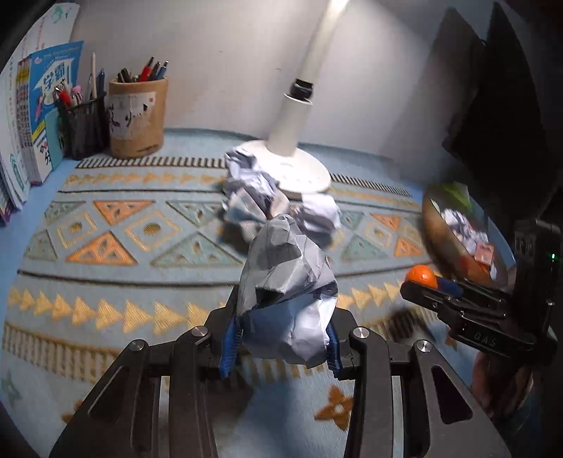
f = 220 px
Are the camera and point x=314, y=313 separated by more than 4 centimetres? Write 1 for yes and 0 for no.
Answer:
1
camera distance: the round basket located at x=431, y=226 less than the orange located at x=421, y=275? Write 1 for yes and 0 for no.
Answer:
0
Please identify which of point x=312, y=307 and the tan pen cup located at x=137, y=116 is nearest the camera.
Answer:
Point x=312, y=307
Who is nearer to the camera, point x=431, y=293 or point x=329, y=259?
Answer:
Point x=431, y=293
